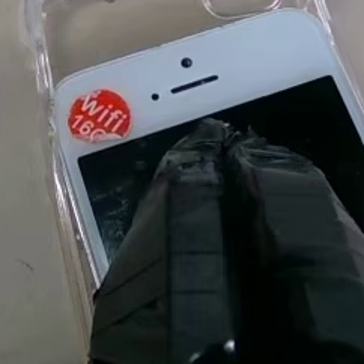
> Set the gripper width for the round red sticker at pixel (99, 117): how wide is it? Reply in plain English.
Best guess: 1.1 cm.
> Estimate the camera's range to the round red sticker at pixel (99, 117). Reply in plain English.
Its depth is about 10.8 cm.
